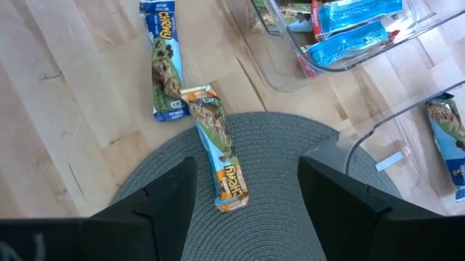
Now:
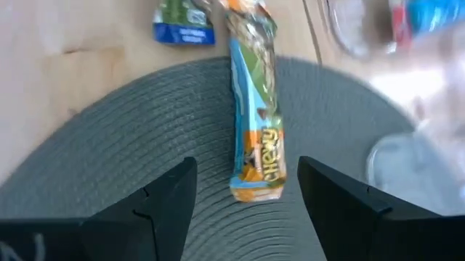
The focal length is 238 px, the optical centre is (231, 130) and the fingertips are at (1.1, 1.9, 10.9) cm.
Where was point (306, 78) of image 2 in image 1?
[249, 124]
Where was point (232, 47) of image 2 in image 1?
[195, 124]
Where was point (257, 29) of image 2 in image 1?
[208, 108]
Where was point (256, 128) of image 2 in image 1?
[220, 168]
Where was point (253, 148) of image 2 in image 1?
[221, 180]
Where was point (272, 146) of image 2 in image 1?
[233, 176]
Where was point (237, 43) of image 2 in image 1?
[197, 121]
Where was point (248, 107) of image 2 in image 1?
[212, 158]
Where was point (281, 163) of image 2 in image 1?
[242, 183]
